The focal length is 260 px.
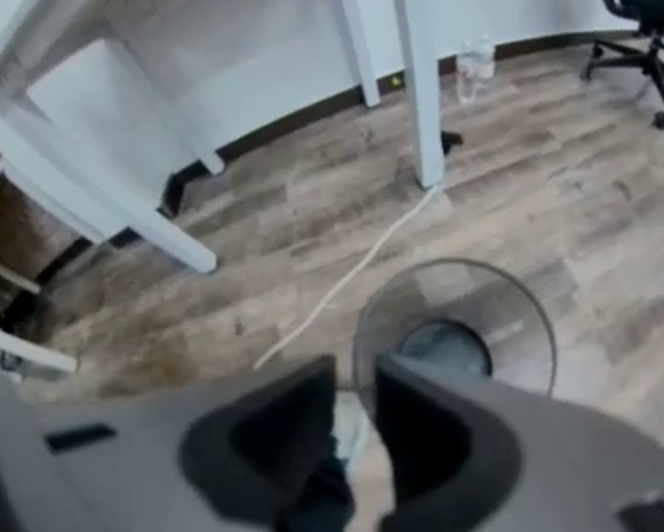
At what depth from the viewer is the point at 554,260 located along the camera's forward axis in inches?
18.43

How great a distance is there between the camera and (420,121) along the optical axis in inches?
18.71

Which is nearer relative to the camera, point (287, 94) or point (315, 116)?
point (287, 94)

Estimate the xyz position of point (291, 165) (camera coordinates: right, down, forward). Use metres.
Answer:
(-0.158, -0.375, 0.910)

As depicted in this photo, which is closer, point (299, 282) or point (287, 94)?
point (299, 282)

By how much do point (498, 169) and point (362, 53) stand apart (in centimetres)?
62.3

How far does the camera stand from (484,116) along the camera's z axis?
71.0 cm

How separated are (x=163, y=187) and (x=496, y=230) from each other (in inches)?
50.47

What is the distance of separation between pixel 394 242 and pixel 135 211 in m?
0.66

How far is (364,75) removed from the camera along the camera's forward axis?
796 mm

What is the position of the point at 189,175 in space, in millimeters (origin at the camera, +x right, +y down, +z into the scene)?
(-678, -405, 1075)

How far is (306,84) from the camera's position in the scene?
841mm

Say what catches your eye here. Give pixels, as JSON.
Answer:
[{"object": "wastebasket", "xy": [459, 333]}]

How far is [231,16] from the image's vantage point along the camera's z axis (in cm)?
57.7

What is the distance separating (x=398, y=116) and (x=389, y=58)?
0.25 meters

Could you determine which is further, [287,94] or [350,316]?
[287,94]

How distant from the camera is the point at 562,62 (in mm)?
690

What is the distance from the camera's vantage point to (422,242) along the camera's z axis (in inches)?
24.08
